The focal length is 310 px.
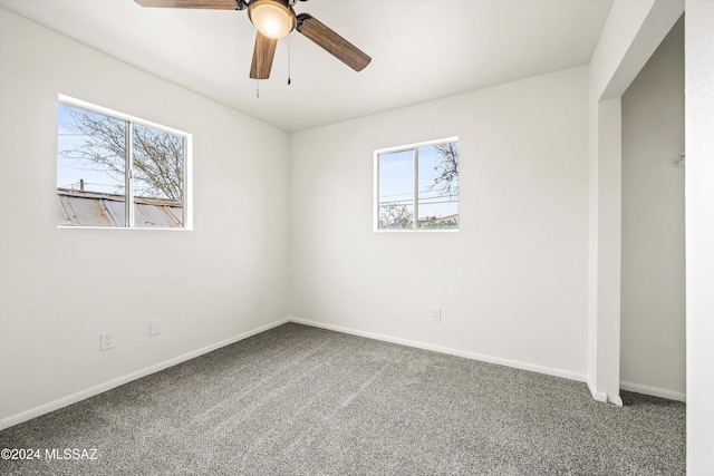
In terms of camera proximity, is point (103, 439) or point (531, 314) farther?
point (531, 314)

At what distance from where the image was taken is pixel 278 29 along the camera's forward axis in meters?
1.49

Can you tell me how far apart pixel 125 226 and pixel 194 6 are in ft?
6.08

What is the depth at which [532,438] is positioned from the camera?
1.78m

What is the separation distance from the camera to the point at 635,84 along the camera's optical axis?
2.27 meters

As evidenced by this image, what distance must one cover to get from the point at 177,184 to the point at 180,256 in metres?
0.69

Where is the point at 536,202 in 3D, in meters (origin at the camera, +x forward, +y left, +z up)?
(2.63, -1.52, 0.30)

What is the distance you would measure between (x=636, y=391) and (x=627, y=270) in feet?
2.95

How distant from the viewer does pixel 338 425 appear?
1902 millimetres

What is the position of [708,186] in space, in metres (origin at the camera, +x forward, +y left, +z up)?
(0.80, -0.90, 0.13)

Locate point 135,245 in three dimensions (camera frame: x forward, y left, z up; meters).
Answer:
(2.53, 1.80, -0.06)

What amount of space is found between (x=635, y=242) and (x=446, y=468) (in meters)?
2.10

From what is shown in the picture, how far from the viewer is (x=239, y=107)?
3.31m

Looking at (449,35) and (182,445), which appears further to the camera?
(449,35)

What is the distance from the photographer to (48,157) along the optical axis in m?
2.06

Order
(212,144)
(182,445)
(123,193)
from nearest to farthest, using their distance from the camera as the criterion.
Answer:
(182,445) < (123,193) < (212,144)

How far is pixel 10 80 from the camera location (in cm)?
190

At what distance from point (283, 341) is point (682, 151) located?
3706 millimetres

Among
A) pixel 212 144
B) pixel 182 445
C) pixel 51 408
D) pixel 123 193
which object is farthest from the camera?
pixel 212 144

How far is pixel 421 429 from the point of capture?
73.5 inches

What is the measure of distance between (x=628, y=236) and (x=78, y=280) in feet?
13.1

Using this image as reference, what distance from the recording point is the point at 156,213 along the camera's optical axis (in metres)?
2.77

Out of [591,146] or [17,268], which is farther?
[591,146]
